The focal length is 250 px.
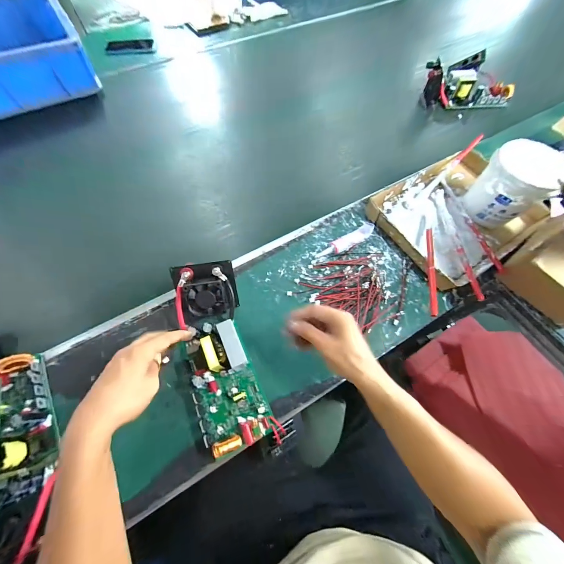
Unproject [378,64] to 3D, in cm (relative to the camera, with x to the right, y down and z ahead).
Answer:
(51.2, -115.3, 134.7)

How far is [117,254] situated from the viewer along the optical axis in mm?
793

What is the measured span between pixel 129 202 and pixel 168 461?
76.0cm

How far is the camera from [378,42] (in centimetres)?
127.7

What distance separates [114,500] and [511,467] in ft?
3.389

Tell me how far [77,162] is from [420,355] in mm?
1287

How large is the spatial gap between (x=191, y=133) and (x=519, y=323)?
44.90 inches

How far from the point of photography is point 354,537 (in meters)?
0.389

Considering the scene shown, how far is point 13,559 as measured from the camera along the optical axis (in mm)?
276

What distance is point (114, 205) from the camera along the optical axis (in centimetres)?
78.3

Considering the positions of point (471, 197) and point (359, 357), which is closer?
point (359, 357)

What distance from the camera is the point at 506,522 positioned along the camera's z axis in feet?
0.892

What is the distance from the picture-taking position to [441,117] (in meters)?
0.784

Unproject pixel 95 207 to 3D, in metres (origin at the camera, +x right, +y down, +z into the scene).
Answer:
(-0.548, -0.219, 0.746)

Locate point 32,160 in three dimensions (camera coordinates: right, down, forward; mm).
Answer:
(-661, -321, 670)

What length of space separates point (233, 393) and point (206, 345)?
8.5 centimetres

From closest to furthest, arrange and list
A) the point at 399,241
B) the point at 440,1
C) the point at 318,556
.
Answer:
the point at 318,556 → the point at 399,241 → the point at 440,1

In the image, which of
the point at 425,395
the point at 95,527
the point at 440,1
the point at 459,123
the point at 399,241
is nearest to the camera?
the point at 95,527

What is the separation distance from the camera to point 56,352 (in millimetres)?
418

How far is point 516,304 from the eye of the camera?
1.542 ft

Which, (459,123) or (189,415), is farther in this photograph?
(459,123)

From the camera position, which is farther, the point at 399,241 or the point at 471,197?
the point at 471,197

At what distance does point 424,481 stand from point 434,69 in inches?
39.24
